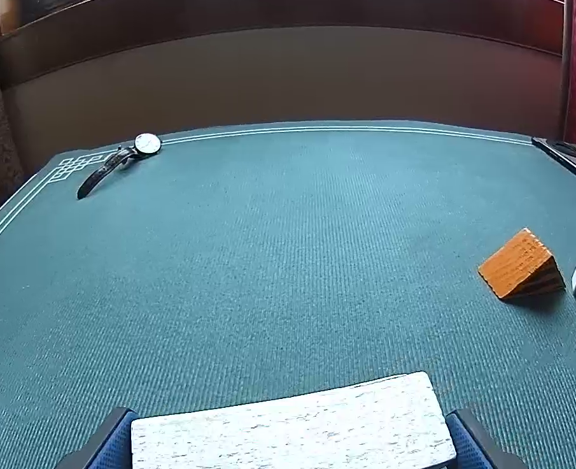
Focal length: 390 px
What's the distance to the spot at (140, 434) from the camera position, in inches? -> 3.7
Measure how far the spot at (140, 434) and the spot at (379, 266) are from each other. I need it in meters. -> 0.175
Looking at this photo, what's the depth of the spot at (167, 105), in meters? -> 0.644
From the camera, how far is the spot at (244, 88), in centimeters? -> 63.1
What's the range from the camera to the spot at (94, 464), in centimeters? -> 7.4
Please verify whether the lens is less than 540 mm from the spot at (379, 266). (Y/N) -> Y
